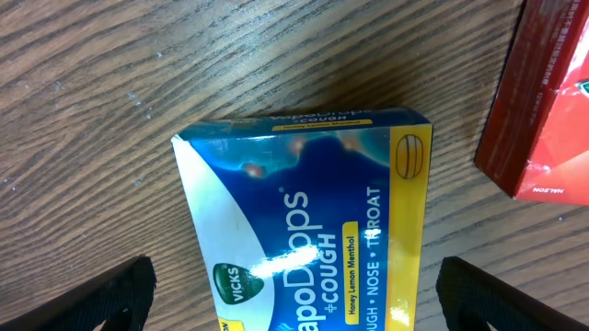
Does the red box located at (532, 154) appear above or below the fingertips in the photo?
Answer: Above.
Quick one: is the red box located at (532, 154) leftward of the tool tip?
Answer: No.
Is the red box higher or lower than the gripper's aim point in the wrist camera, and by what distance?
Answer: 3.7cm up.
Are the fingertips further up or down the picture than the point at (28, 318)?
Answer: Up.
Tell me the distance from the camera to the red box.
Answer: 8.9cm.
